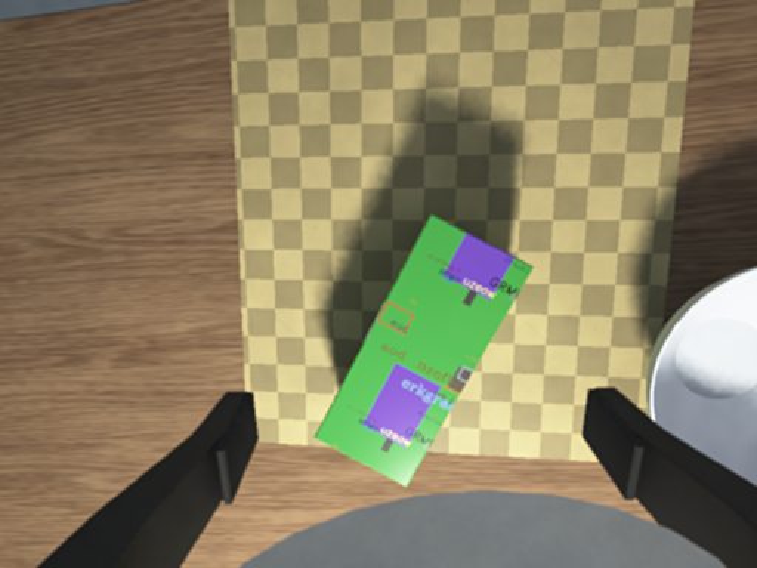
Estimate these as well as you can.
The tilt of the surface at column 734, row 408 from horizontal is 42°.
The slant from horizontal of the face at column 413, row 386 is 0°.
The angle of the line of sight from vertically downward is 10°.
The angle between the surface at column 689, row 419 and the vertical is 44°.
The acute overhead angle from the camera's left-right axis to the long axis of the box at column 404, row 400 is 63°.
